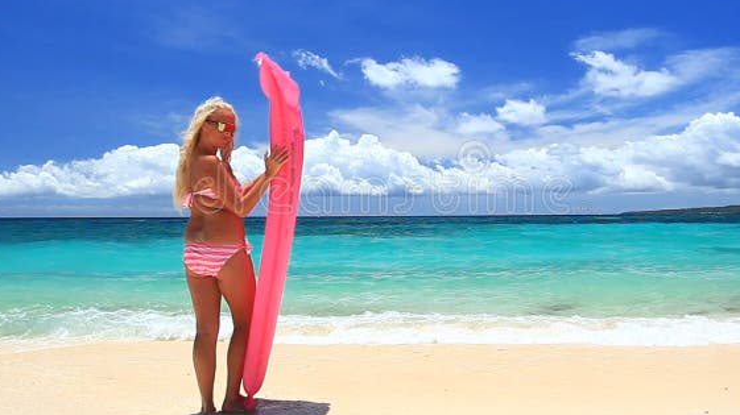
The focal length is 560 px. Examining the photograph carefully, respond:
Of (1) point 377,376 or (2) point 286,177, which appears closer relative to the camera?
(2) point 286,177

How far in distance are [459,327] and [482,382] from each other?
2.46 meters

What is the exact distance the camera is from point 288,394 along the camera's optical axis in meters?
4.25

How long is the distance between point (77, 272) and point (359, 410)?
39.6 feet

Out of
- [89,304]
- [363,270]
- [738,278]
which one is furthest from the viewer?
[363,270]

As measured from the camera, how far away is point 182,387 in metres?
4.44

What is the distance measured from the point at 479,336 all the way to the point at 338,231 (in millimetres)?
27221

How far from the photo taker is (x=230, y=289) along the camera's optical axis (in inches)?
133

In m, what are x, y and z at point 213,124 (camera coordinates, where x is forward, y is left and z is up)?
(3.33, 0.93, 0.50)

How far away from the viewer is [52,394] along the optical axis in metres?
4.30

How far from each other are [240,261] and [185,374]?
6.57 feet

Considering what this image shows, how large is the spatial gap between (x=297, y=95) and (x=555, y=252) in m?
15.4

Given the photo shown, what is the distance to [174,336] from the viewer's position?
6.63 metres

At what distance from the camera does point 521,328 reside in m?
6.80

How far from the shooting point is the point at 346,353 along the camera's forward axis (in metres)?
5.61

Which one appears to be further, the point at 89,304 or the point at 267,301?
the point at 89,304

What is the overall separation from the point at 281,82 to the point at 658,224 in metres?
39.5

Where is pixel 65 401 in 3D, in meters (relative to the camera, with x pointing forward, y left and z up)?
(4.13, 2.16, -1.37)

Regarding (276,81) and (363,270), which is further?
(363,270)

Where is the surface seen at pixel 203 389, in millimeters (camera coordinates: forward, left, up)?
(3575, 1028, -1126)

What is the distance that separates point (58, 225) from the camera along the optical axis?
158ft

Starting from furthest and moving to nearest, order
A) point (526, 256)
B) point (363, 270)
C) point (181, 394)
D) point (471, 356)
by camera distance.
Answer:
1. point (526, 256)
2. point (363, 270)
3. point (471, 356)
4. point (181, 394)

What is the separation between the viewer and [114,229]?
36.9 metres
